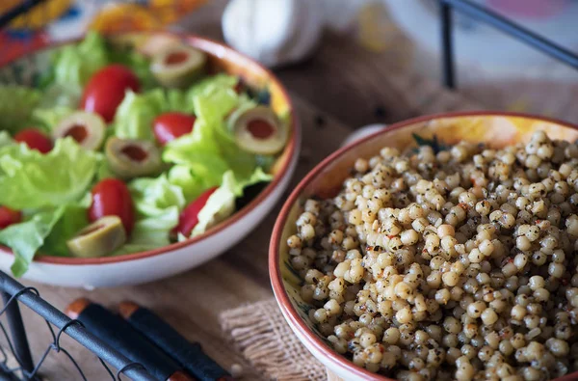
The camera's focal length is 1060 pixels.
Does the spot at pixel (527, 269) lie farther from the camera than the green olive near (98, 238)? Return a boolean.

false

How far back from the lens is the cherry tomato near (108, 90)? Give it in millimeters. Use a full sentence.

From the viewpoint of this photo, the cherry tomato near (108, 90) is 496 millimeters away.

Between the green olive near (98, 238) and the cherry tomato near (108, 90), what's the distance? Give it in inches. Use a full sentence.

As the crow flies, the green olive near (98, 238) to the cherry tomato near (108, 90) is 4.1 inches.

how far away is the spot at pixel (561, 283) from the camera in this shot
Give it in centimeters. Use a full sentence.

The spot at pixel (561, 283) appears at a camera distance of 35.3 centimeters.

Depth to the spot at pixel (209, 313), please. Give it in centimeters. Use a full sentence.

From where the picture was taken, the spot at pixel (209, 313) is about 42.4 centimeters away.

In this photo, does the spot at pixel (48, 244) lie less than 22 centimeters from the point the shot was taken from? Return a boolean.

false

